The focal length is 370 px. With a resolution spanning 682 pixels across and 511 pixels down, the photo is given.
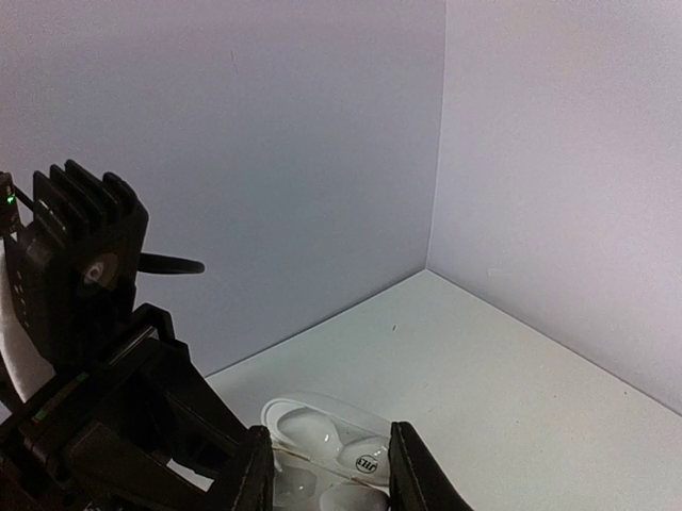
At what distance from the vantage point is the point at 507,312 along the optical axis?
2.216ft

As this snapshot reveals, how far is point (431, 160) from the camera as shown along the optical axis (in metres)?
0.67

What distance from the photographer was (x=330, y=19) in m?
0.42

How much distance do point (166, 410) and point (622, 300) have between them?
63.9cm

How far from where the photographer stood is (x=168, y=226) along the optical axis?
15.96 inches

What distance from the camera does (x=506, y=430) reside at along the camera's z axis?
1.410ft

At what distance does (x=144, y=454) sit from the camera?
0.321 feet

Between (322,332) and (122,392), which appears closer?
(122,392)

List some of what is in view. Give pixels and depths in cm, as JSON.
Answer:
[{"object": "earbud", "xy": [354, 497], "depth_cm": 9.8}, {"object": "open lid", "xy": [330, 424], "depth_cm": 11.0}]

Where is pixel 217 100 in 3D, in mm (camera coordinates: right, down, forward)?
(-133, -179, 382)

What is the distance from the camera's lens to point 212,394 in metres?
0.13

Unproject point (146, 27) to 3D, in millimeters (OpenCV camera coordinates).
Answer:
(-193, -237, 293)

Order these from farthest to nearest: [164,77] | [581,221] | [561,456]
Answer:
[581,221] > [561,456] > [164,77]

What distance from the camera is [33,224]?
6.2cm

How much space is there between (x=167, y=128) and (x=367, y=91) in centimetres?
29.8

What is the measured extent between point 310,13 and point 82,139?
31.4cm

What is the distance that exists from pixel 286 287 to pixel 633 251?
555 mm

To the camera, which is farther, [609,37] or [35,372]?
[609,37]
